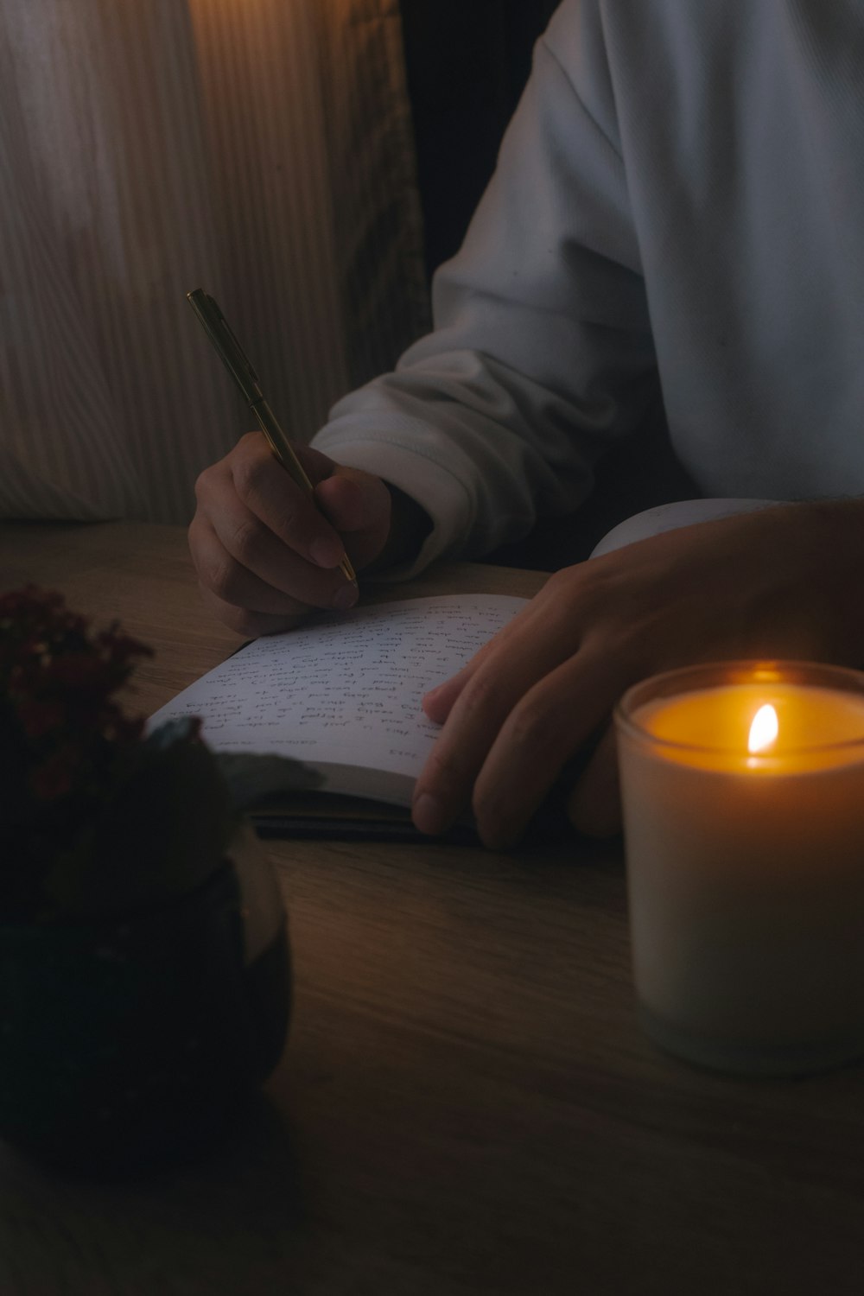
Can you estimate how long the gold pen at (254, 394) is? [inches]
5.1 inches
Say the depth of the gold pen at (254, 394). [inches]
26.4 inches
